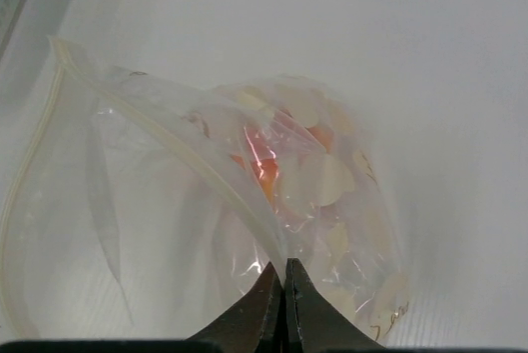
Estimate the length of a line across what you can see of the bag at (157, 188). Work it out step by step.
True size ≈ 30.9 cm
Edge pixels: (12, 188), (378, 190)
Size in pixels = √((378 − 12)² + (190 − 188)²) = 366 px
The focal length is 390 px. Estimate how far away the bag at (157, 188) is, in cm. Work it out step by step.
Depth = focal length × true size ÷ size in pixels = 390 × 30.9 ÷ 366 = 32.9 cm
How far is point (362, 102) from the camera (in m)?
0.333
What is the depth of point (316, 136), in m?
0.327
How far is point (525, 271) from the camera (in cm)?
29.1
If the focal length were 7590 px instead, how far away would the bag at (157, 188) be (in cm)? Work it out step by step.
Depth = focal length × true size ÷ size in pixels = 7590 × 30.9 ÷ 366 = 640.8 cm
